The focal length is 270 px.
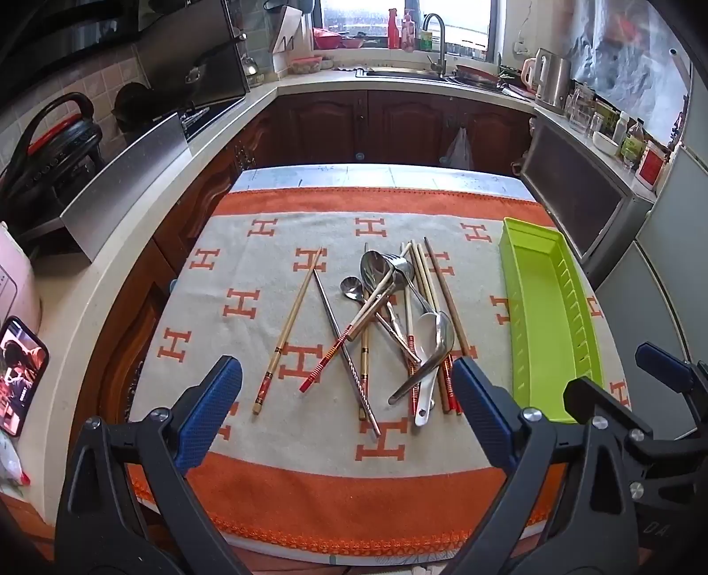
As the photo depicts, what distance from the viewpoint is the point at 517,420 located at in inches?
2.60

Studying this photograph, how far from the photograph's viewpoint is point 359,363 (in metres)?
0.280

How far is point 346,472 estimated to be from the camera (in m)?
0.206

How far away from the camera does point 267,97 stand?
74.8 cm

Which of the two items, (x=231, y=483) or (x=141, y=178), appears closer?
(x=231, y=483)

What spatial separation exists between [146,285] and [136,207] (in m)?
0.130

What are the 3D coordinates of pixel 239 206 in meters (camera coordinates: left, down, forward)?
(0.200, -0.134, 0.469)

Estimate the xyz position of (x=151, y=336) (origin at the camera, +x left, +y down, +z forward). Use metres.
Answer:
(0.328, 0.099, 0.363)

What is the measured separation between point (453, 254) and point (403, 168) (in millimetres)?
264

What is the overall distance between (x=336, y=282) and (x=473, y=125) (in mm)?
1005

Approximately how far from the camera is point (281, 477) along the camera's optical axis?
0.201 meters

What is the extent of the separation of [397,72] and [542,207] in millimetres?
1059

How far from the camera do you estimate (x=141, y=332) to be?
34.1 cm

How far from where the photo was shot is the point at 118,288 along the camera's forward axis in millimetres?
274

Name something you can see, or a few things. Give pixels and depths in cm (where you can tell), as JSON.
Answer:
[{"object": "green plastic tray", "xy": [549, 309], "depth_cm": 30.3}, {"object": "grey cabinet", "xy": [575, 207], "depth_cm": 66.8}, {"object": "metal chopstick", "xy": [345, 345], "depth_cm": 29.4}, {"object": "phone", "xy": [19, 376]}]

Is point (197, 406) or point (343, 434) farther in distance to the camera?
point (343, 434)

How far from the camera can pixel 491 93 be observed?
0.802m

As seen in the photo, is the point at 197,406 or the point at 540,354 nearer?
the point at 197,406
